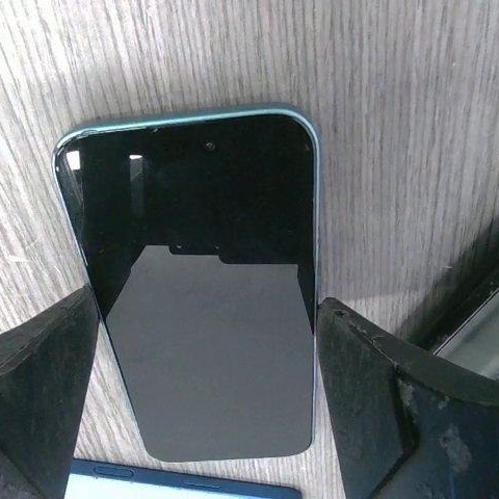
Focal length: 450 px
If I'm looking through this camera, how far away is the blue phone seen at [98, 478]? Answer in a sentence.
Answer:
The depth is 20.0 centimeters.
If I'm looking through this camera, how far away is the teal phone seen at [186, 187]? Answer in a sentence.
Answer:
The depth is 12.2 centimeters.
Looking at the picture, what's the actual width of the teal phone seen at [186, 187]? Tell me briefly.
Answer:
6.9 centimeters, roughly.
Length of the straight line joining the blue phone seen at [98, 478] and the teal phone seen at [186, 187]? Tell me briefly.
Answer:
Around 14.9 centimeters.
